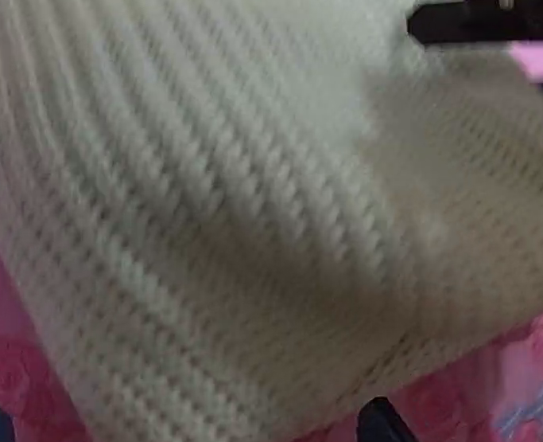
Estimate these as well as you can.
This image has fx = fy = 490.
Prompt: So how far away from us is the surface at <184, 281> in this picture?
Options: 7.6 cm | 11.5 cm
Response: 11.5 cm

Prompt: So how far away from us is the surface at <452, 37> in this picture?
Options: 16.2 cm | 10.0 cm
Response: 16.2 cm

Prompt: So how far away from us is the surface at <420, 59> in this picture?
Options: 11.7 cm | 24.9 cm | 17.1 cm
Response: 17.1 cm

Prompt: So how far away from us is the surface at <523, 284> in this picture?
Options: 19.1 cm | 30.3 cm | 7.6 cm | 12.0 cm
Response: 12.0 cm

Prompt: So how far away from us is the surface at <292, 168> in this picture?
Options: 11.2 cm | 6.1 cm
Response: 11.2 cm

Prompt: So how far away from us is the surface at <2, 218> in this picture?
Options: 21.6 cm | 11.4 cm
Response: 11.4 cm

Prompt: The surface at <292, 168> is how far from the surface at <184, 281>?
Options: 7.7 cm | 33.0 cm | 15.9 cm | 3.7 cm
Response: 3.7 cm

